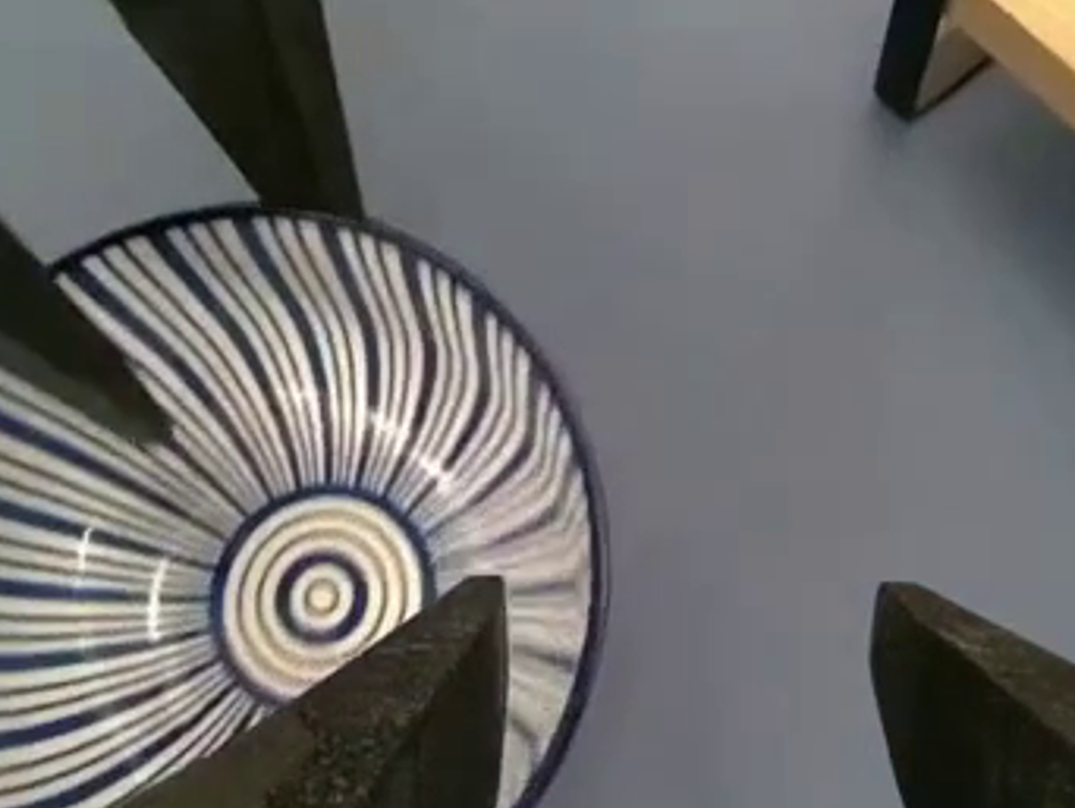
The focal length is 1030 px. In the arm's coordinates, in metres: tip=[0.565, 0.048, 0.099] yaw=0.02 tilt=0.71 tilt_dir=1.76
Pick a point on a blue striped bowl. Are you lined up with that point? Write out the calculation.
Blue striped bowl: pixel (102, 589)
Where the gripper would land, going straight down: (725, 704)
Error right in the picture ≈ -0.117 m
Error up in the picture ≈ 0.019 m
Picture right, in the arm's axes = (cos(yaw), sin(yaw)) = (cos(0.02), sin(0.02)) = (1.000, 0.020)
Picture up, in the arm's axes = (-sin(yaw), cos(yaw)) = (-0.020, 1.000)
Move = error right × picture right + error up × picture up = -0.117 × (1.000, 0.020) + 0.019 × (-0.020, 1.000) = (-0.117, 0.017) m
Target = tip + move = (0.565, 0.048) + (-0.117, 0.017) = (0.448, 0.065) m
Length of the move = √((-0.117)² + 0.017²) = 0.118 m
Lined up (within 0.02 m)? 0.118 ≥ 0.02, so no
